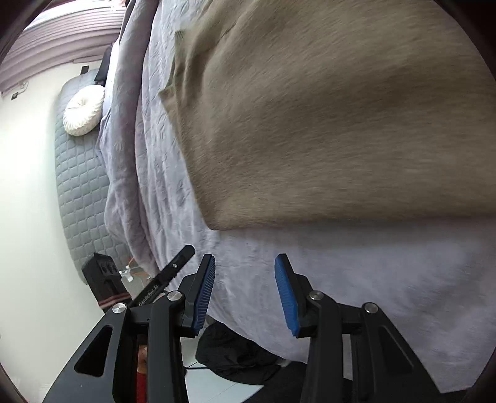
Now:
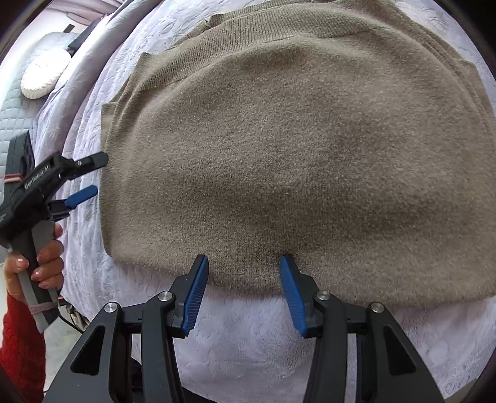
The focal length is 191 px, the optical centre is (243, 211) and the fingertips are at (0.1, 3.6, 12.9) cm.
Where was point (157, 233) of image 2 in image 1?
[267, 179]
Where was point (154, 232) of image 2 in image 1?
[264, 179]
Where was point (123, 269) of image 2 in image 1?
[230, 239]
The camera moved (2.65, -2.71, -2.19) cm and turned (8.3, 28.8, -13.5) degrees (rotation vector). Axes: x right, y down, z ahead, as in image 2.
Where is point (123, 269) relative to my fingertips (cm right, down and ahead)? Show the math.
In image 1: (230, 239)
Lens distortion: too large to triangulate
Depth ≈ 19.1 cm
Right of the camera ≈ -14.6 cm
Down from the camera ≈ 7.1 cm
From the fingertips = (right, down, depth) - fingertips = (-14.6, 7.1, 19.1) - (0.1, 3.6, 12.9) = (-14.7, 3.5, 6.2) cm
Between the fingers? no
